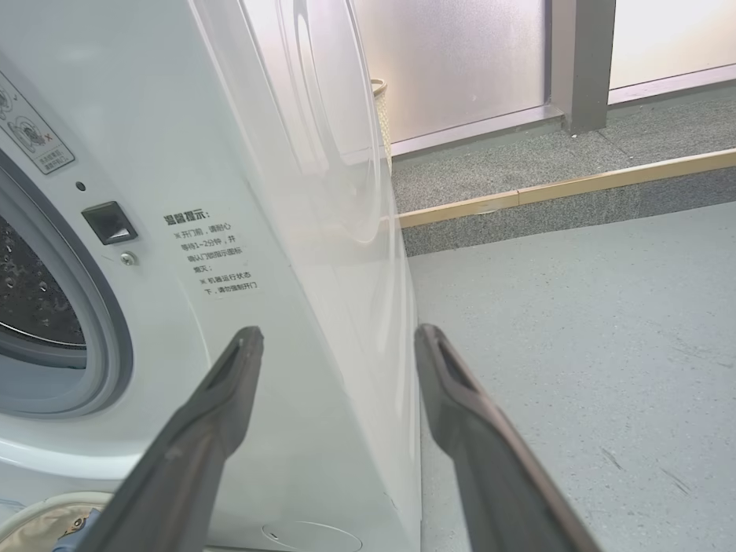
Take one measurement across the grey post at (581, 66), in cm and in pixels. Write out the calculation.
Actual size: about 14.2 cm
Edges: (550, 66), (610, 66)
Size in the image = 610 - 550 = 60 px
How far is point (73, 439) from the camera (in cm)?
40.0
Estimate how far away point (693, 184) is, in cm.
78.0
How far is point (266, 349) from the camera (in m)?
0.232
